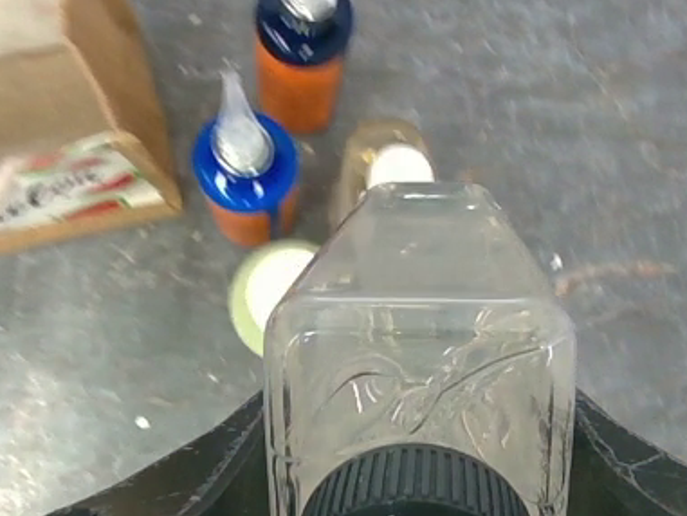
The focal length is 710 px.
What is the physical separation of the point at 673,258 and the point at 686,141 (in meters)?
0.100

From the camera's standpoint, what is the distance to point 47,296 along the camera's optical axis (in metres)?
0.500

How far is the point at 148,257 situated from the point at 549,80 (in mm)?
334

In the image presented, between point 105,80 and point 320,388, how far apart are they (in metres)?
0.341

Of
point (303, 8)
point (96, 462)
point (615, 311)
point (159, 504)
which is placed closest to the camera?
point (159, 504)

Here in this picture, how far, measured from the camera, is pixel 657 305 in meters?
0.539

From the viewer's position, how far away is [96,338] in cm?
49.8

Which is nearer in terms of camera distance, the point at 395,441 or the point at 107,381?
the point at 395,441

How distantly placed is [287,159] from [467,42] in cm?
23.9

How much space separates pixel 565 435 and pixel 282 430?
0.043 meters

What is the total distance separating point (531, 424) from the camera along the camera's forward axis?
0.105 meters

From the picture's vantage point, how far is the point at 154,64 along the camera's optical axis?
0.530 m

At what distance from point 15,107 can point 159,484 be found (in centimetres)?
48.4

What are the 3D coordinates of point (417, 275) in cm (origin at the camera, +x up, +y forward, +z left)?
(-0.3, 12.2, -1.3)

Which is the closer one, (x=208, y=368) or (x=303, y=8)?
(x=303, y=8)

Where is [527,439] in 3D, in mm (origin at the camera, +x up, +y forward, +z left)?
(-28, 105, -28)

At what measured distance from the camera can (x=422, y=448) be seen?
0.316ft

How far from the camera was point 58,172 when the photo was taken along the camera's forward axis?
0.389 m

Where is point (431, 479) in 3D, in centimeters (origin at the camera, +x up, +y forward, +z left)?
(-2.9, 9.0, -1.2)

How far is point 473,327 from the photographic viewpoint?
10.6cm

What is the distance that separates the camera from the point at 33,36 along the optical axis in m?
0.491

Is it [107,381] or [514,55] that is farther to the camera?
[514,55]

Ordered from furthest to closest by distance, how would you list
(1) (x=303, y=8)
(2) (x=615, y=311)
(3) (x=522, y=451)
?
(2) (x=615, y=311) → (1) (x=303, y=8) → (3) (x=522, y=451)
